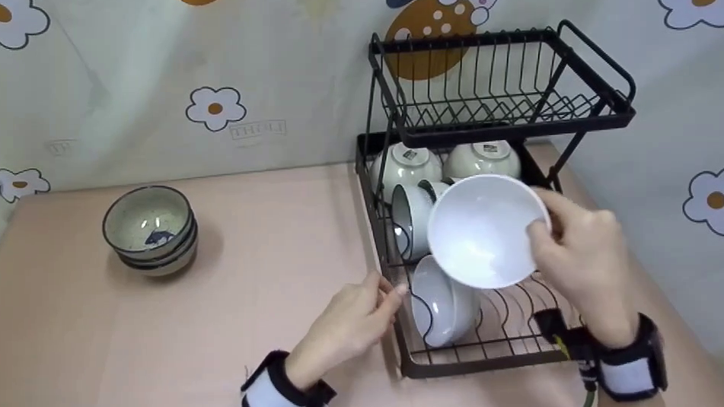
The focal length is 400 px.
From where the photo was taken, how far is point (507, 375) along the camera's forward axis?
518 mm

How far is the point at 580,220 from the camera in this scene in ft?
1.17

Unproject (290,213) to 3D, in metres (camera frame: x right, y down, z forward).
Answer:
(-0.122, 0.018, 0.666)

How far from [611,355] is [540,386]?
197mm

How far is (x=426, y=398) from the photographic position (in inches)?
19.35

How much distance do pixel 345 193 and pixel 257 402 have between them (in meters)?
0.41

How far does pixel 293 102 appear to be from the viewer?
616mm

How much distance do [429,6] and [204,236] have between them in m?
0.47

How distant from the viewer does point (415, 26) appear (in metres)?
0.56

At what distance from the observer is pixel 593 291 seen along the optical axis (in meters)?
0.34

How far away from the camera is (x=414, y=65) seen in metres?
0.55

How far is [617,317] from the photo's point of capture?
0.34 metres

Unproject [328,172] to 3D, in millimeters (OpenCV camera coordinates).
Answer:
(-63, -56, 733)

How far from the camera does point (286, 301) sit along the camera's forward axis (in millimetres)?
557

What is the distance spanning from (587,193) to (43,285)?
35.65 inches

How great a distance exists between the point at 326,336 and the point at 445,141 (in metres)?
0.23

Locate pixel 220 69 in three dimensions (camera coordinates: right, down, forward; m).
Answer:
(-0.194, -0.183, 0.533)
